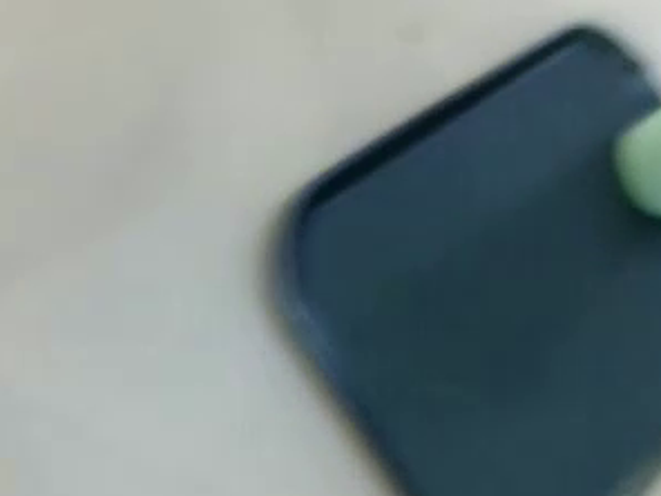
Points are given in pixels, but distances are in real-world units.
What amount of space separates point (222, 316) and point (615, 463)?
0.260 metres

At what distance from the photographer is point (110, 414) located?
14.15 inches

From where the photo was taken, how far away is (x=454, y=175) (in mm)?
473

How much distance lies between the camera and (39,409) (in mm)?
347

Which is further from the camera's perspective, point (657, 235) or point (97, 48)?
point (657, 235)

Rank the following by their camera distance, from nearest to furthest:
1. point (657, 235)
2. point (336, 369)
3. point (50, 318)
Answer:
point (50, 318), point (336, 369), point (657, 235)

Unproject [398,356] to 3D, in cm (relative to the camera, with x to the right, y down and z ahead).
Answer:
(3.6, 5.6, 42.8)

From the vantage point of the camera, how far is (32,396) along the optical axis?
0.347m

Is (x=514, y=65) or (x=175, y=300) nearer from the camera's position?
(x=175, y=300)

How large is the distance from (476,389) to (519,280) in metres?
0.074

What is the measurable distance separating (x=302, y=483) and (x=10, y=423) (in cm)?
14.4

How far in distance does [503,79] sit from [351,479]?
0.857 feet

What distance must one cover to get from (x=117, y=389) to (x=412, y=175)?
203 millimetres

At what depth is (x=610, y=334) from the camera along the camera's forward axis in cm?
49.6

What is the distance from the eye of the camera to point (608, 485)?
465 mm

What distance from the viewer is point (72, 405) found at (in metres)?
0.353

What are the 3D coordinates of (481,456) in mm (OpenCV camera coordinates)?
(84, 113, 433)

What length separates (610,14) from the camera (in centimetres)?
57.6

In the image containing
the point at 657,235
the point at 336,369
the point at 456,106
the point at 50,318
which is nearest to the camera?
the point at 50,318

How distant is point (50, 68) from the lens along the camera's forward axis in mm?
392

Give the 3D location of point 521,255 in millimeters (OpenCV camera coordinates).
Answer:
(114, 3, 480)

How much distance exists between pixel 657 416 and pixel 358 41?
0.988 feet
